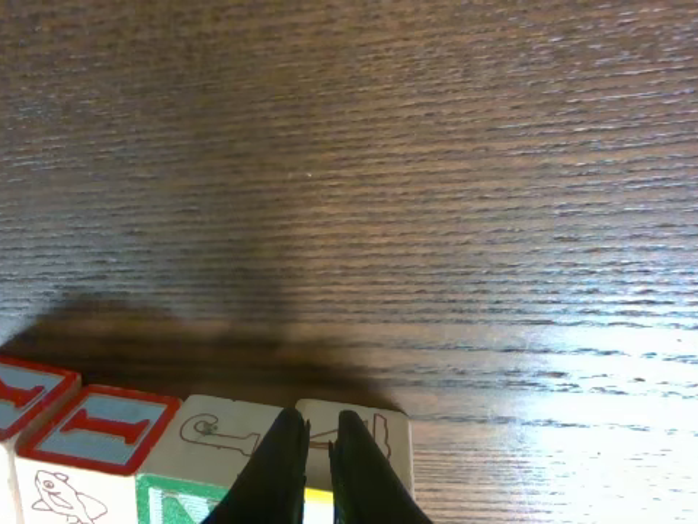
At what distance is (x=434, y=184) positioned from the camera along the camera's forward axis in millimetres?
105

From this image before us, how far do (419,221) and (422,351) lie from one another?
0.106 ft

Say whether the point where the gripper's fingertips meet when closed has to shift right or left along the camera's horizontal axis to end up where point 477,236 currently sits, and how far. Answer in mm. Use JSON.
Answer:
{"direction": "right", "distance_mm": 35}

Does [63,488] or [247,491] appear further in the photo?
[63,488]

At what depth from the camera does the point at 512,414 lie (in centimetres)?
12.0

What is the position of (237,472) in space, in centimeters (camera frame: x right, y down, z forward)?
(-2.5, 4.6, 10.2)

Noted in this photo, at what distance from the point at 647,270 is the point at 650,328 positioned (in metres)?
0.014

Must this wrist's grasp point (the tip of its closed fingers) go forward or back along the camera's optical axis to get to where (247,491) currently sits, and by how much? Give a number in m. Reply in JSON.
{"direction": "back", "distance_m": 0.033}

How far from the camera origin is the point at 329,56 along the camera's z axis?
0.322 ft

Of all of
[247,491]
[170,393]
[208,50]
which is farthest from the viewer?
[170,393]

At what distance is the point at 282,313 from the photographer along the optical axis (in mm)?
117

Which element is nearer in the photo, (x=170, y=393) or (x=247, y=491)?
(x=247, y=491)

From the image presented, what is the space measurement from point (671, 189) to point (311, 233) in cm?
7.6

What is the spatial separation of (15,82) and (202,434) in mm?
94

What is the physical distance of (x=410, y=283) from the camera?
112mm

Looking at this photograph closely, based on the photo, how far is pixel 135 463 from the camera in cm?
10.2

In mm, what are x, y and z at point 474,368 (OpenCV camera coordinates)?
(30, 26, 117)

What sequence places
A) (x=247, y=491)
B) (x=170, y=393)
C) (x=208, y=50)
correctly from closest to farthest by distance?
(x=247, y=491) → (x=208, y=50) → (x=170, y=393)

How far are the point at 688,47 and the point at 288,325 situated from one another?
101mm

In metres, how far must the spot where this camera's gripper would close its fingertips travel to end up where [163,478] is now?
0.035

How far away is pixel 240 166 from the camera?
10.6 centimetres

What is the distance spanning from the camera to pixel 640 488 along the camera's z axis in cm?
12.4

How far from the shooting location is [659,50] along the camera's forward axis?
94 millimetres

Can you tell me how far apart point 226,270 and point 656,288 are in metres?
0.098

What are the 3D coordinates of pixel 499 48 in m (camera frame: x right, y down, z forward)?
(0.030, -0.042, 0.096)

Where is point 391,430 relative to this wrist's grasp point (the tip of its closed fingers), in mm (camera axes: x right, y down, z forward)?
(17, 7, 23)

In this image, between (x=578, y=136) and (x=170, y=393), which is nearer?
(x=578, y=136)
